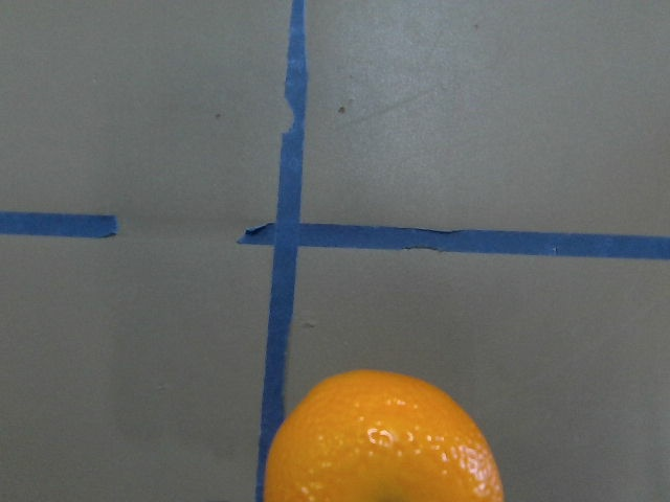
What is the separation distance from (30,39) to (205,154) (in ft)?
0.334

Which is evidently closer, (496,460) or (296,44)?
(496,460)

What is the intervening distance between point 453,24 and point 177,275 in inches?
6.62

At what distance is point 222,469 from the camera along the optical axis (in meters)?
0.191

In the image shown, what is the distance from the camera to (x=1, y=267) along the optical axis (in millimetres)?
205

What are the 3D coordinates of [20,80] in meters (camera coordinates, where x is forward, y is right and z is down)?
(0.220, -0.144, -0.077)

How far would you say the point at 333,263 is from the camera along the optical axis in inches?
8.05

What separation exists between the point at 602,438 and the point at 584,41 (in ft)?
0.570

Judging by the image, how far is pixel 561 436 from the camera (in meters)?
0.192

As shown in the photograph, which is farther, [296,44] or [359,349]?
[296,44]

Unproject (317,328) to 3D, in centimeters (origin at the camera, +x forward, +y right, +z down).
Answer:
(20.0, -0.8, 3.3)

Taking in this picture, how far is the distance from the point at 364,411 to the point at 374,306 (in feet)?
0.213

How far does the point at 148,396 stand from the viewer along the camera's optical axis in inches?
7.70

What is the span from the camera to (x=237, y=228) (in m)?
0.207

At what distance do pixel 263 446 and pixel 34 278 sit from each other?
0.391 feet

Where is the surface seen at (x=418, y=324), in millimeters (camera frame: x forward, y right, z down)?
(200, 34, 31)

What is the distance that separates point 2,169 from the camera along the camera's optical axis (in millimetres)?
213

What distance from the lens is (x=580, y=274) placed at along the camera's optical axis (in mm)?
203

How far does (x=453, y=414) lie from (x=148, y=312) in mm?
128

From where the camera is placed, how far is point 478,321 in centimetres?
20.0
